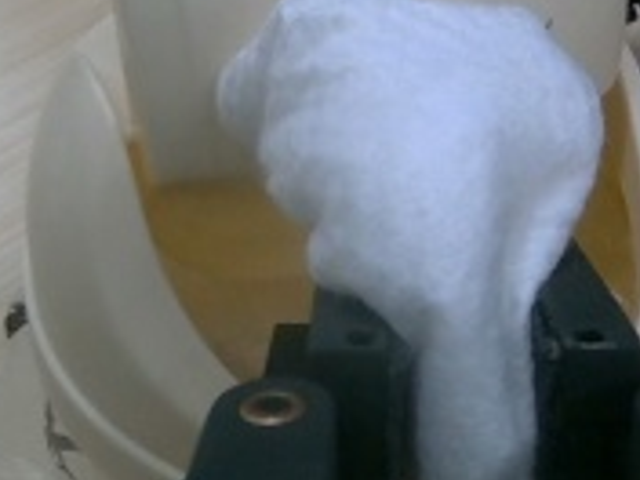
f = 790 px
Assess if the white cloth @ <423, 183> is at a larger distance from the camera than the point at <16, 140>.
No.
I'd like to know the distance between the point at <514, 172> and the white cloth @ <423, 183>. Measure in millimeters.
Around 12 millimeters.
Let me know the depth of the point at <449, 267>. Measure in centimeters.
Around 8.3 centimeters.
